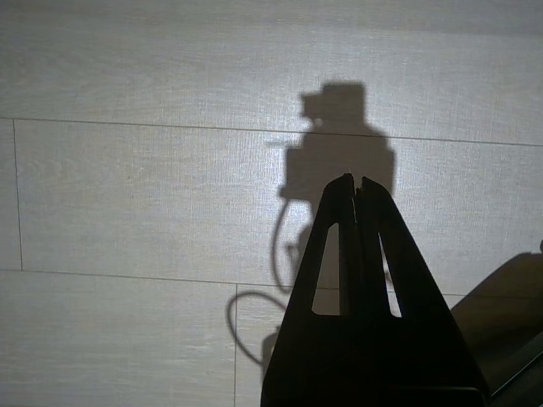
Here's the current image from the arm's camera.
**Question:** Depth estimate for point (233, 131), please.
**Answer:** 53cm.

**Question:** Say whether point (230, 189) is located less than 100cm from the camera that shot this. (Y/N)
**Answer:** Y.

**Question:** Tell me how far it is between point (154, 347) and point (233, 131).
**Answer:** 31cm.

